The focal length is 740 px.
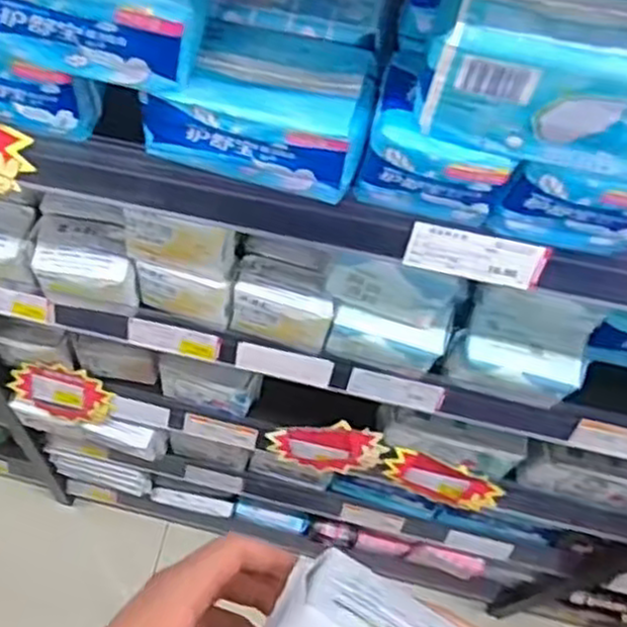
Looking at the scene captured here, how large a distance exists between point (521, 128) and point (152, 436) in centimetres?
75.3

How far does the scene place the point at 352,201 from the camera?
22.15 inches

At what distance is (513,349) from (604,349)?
129 millimetres

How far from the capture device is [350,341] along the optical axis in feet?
2.415

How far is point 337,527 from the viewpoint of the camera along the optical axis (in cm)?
139.6

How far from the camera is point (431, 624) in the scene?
40.5 centimetres

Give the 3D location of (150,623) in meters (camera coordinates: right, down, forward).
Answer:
(-0.085, 0.160, 0.377)

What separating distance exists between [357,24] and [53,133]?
24.1cm

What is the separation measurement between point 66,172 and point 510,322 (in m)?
0.425

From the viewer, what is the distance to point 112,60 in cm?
47.4

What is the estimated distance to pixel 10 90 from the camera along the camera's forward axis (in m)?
0.522

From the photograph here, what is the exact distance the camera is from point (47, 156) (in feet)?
1.836

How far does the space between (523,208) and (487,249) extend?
0.146ft

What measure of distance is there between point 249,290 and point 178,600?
0.372 metres

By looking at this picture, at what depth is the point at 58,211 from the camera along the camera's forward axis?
73.0 cm

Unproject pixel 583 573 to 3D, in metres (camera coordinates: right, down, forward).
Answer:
(0.407, 0.402, 1.235)

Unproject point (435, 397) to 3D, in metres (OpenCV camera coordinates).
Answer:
(0.121, 0.086, 0.794)

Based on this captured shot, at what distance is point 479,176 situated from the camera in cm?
49.9
